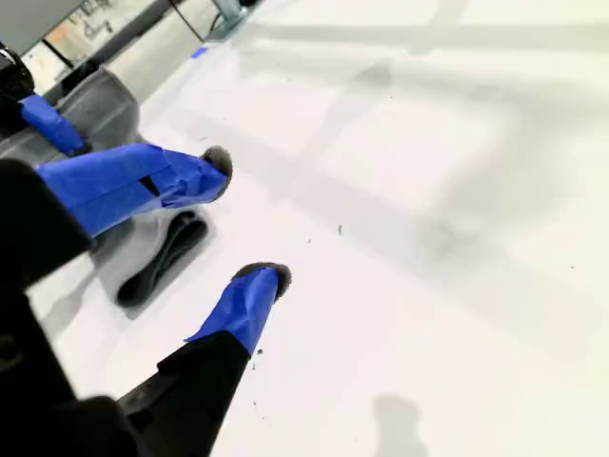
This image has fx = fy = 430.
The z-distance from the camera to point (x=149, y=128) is 542 millimetres.
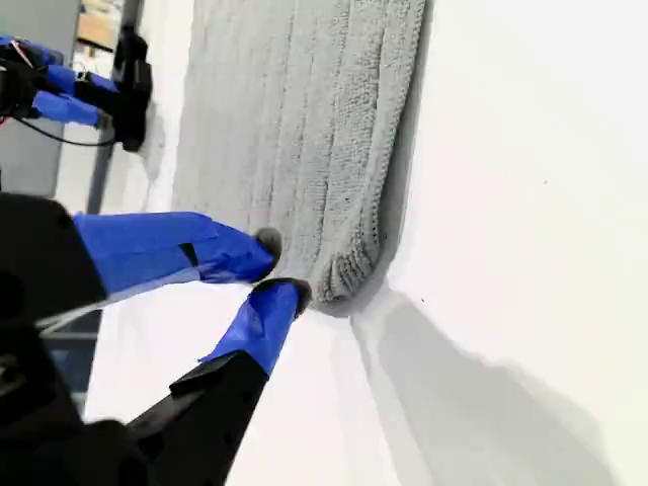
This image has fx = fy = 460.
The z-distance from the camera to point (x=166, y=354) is 364 millimetres.
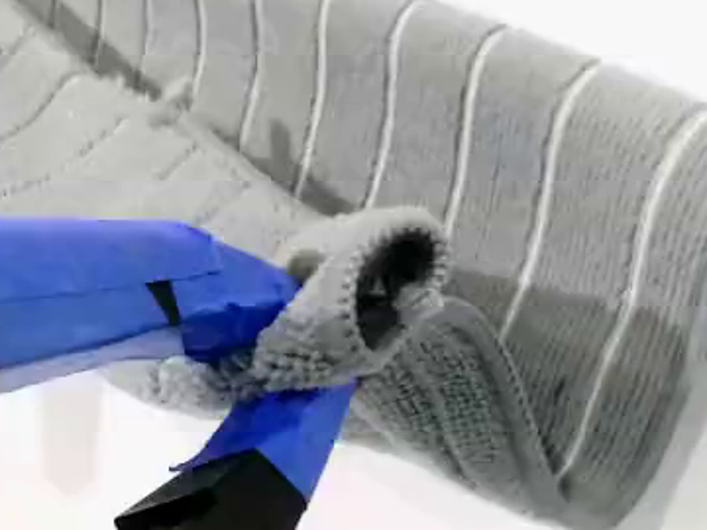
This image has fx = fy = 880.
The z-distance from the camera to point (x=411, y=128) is 186 millimetres.
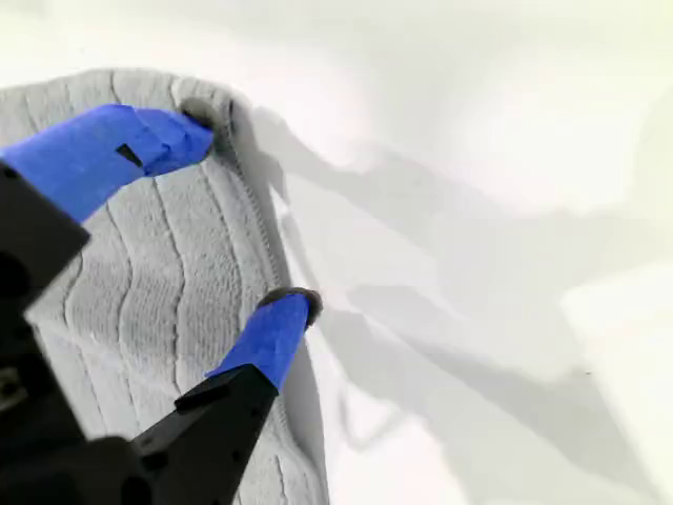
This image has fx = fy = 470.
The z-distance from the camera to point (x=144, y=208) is 156 millimetres.
